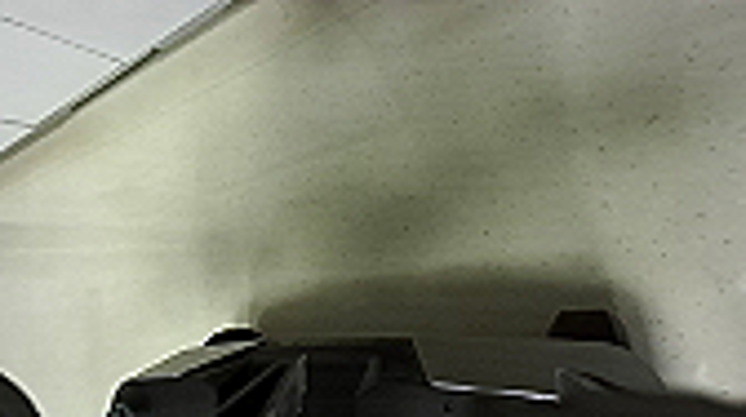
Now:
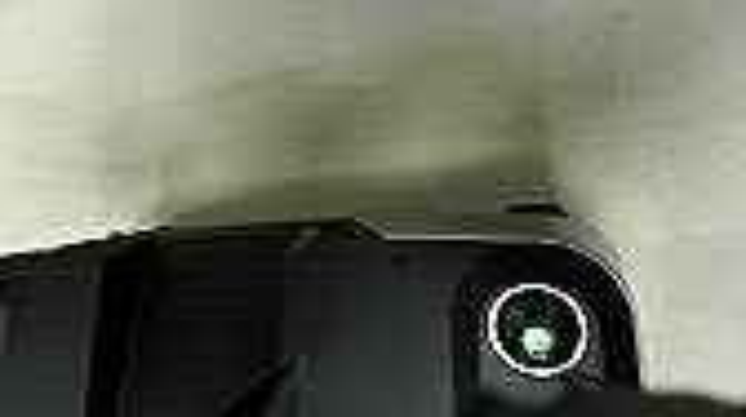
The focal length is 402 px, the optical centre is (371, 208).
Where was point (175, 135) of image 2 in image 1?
[260, 240]
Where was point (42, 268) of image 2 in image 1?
[172, 390]
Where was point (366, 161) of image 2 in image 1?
[425, 259]
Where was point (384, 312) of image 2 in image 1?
out of view
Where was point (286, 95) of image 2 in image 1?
[349, 202]
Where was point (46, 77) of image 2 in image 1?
[159, 194]
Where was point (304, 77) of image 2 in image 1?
[363, 186]
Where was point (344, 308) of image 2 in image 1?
out of view
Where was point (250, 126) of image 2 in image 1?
[321, 230]
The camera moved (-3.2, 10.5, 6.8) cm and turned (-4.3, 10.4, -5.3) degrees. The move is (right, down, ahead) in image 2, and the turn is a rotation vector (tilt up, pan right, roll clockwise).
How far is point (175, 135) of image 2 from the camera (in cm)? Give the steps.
In image 1: (260, 240)
Lens distortion: small
Corrected for the turn = (260, 240) rotated by (4.3, -10.4, 5.3) degrees = (175, 196)
Parallax in y = 196 - 135 = 61 px
Pixels from centre = 196 - 208 = -12 px
Depth = (focal length × move down - pixels from centre × move ahead) / parallax = (402 × 10.5 - (-12) × 6.8) / 61 = (4221 - (-81.6)) / 61 = 4302.6 / 61 = 70.5 cm
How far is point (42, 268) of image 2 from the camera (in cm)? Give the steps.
In image 1: (172, 390)
Lens distortion: small
Corrected for the turn = (172, 390) rotated by (4.3, -10.4, 5.3) degrees = (62, 350)
Parallax in y = 350 - 268 = 82 px
Pixels from centre = 350 - 208 = 142 px
Depth = (focal length × move down - pixels from centre × move ahead) / parallax = (402 × 10.5 - 142 × 6.8) / 82 = (4221 - 965.6) / 82 = 3255.4 / 82 = 39.7 cm
